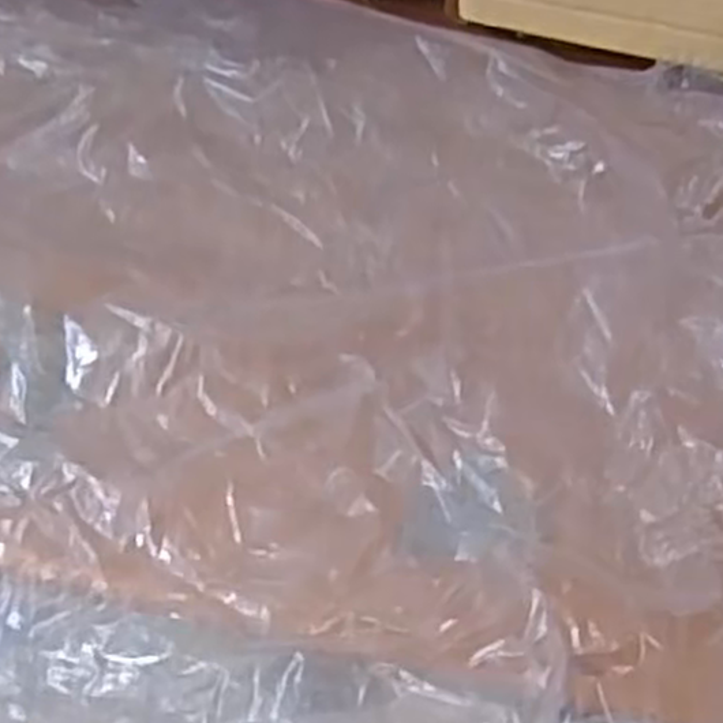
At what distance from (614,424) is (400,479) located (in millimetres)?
113

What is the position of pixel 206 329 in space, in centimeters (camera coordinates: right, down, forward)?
(-7.9, -1.6, 55.1)

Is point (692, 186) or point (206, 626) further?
point (692, 186)

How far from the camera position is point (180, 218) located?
59.6 cm

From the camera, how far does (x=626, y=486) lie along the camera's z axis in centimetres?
50.7

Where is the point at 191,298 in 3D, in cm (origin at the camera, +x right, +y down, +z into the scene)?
(-9.0, -3.3, 57.4)

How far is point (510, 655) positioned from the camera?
45.0cm

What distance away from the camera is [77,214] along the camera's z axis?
592 millimetres

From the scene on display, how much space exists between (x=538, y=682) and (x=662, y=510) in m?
0.10

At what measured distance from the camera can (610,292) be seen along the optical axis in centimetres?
57.0

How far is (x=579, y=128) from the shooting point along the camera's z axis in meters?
0.60

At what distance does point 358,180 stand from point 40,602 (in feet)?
0.92

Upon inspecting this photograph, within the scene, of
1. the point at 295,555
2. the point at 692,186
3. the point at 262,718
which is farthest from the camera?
the point at 692,186

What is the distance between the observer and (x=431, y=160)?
1.984 ft

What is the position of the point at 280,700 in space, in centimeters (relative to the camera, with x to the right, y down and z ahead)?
(-3.5, 14.6, 45.6)

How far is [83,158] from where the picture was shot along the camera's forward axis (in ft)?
2.01

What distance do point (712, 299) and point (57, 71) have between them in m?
0.39

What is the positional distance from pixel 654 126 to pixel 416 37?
145 millimetres

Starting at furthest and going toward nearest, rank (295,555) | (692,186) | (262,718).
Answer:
(692,186) → (295,555) → (262,718)

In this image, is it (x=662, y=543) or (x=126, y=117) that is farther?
(x=126, y=117)

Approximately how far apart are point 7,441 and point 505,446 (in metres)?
0.25

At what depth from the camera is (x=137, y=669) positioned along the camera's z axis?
0.48 metres

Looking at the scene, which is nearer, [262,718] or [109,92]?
[262,718]
